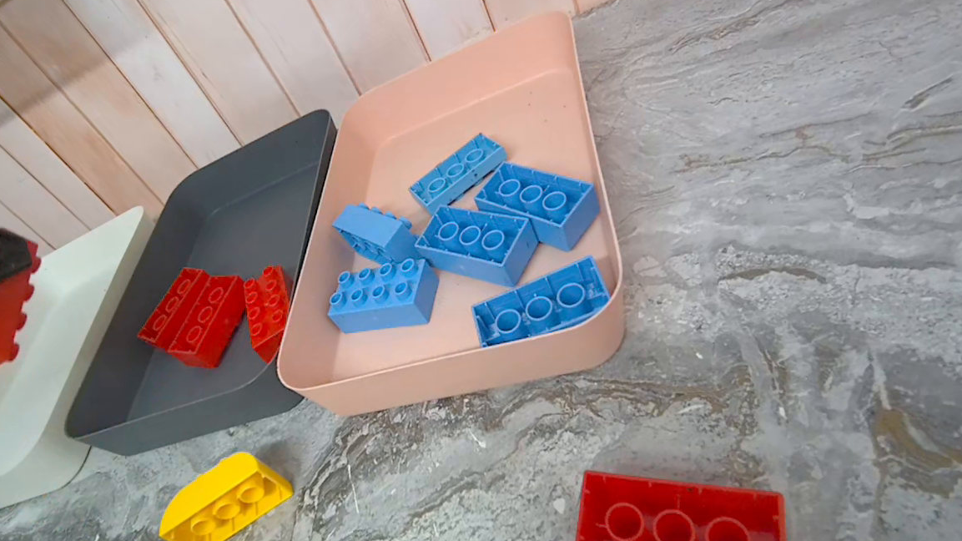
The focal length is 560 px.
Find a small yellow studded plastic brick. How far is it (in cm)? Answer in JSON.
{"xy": [242, 487], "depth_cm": 29.2}
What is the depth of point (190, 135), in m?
0.611
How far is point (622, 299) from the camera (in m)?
0.239
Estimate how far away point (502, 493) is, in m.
0.250
